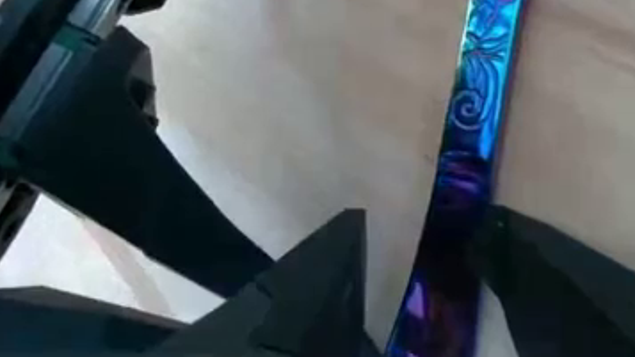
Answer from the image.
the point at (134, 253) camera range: 18.8cm
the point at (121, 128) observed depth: 10.6cm
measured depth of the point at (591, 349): 6.7cm
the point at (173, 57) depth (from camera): 16.8cm
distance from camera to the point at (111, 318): 10.0cm
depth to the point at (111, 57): 11.0cm
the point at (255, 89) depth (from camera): 14.6cm
